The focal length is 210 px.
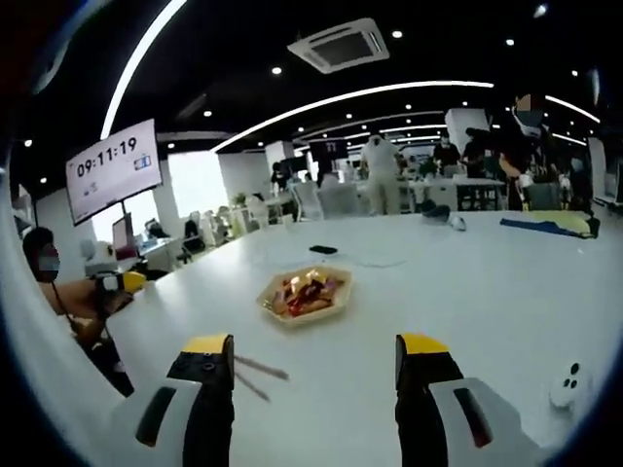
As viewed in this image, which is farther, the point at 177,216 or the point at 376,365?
the point at 177,216

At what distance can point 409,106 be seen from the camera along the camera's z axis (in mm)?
4041

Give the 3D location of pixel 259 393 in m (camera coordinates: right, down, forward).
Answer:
(-0.076, 0.207, 0.217)

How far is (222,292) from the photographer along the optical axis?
21.23 inches

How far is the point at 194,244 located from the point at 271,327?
2.433m

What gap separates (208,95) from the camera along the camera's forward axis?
2554 mm

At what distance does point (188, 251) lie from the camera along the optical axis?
2224mm

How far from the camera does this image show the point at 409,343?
87 mm

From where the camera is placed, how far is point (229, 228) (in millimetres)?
4405

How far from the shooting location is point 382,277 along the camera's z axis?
0.466 m

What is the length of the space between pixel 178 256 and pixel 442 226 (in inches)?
101.69

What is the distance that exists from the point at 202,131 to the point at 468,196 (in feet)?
17.765

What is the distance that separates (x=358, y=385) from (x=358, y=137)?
6.211 metres

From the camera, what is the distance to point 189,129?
3.309m

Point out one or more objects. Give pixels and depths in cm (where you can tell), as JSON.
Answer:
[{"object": "shallow hexagonal tray", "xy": [304, 292], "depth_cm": 42.2}, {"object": "white table", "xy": [487, 282], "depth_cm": 32.2}, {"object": "small white gadget", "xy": [568, 384]}]

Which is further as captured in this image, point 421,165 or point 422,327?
point 421,165

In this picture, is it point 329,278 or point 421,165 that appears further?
point 421,165

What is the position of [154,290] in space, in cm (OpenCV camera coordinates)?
(-64.5, 19.7, 62.5)
